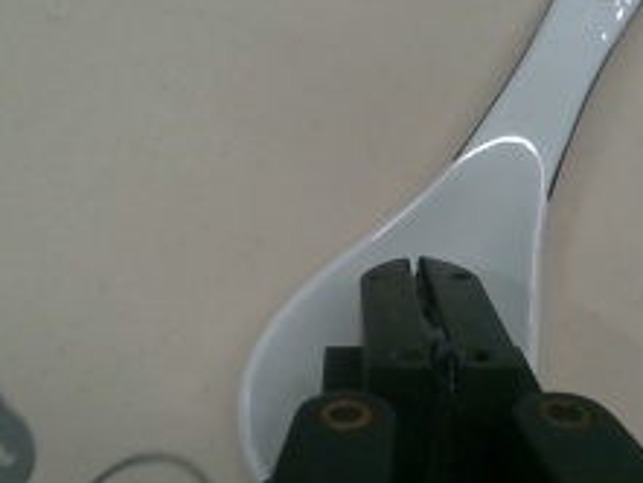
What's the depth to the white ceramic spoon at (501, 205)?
Roughly 11.9 cm from the viewpoint.
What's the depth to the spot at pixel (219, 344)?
Roughly 12.2 cm from the viewpoint.
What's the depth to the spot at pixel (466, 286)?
Roughly 9.2 cm from the viewpoint.
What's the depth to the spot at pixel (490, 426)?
Roughly 7.3 cm from the viewpoint.
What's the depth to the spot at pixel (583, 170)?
Roughly 12.5 cm from the viewpoint.
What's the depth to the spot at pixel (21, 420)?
Roughly 12.2 cm from the viewpoint.
